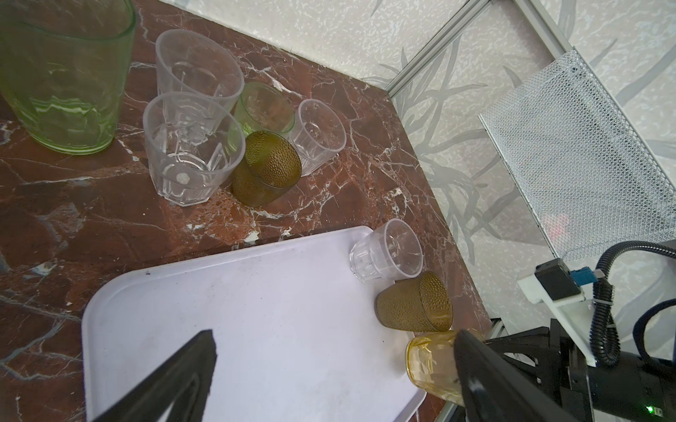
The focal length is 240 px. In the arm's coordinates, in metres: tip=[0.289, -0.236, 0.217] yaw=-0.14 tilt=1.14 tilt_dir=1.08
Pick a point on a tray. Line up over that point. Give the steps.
Tray: at (311, 361)
Where the gripper would land: (208, 361)
Offset right in the image ≈ 0.118 m
Offset up in the image ≈ 0.000 m
Image right, in the arm's axes = (cos(yaw), sin(yaw)) = (cos(-0.14), sin(-0.14)) = (0.990, -0.140)
Image up, in the arm's axes = (-sin(yaw), cos(yaw)) = (0.140, 0.990)
Move = offset right * image right + offset up * image up = 0.118 * (0.990, -0.140) + 0.000 * (0.140, 0.990) = (0.117, -0.017) m
New position = tip + move = (0.289, -0.236) + (0.117, -0.017) = (0.406, -0.253) m
Distance to move = sqrt(0.117^2 + (-0.017)^2) = 0.118 m
Lined up before the move (within 0.02 m)? 0.118 >= 0.02, so no
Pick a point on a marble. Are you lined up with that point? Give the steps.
Marble: at (88, 223)
Where the gripper would land: (208, 361)
Offset right in the image ≈ -0.129 m
Offset up in the image ≈ 0.102 m
Image right, in the arm's axes = (cos(yaw), sin(yaw)) = (cos(-0.14), sin(-0.14)) = (0.990, -0.140)
Image up, in the arm's axes = (-sin(yaw), cos(yaw)) = (0.140, 0.990)
Move = offset right * image right + offset up * image up = -0.129 * (0.990, -0.140) + 0.102 * (0.140, 0.990) = (-0.113, 0.119) m
New position = tip + move = (0.289, -0.236) + (-0.113, 0.119) = (0.176, -0.117) m
Distance to move = sqrt((-0.113)^2 + 0.119^2) = 0.164 m
Lined up (within 0.02 m)? 0.164 >= 0.02, so no
